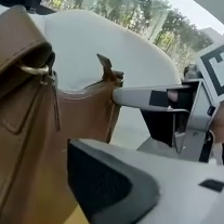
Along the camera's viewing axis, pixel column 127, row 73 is 19.1 inches out.
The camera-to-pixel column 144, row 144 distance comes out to 20.1 inches.
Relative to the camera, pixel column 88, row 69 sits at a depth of 16.5 inches.
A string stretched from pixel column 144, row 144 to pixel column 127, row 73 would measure 7.9 inches.
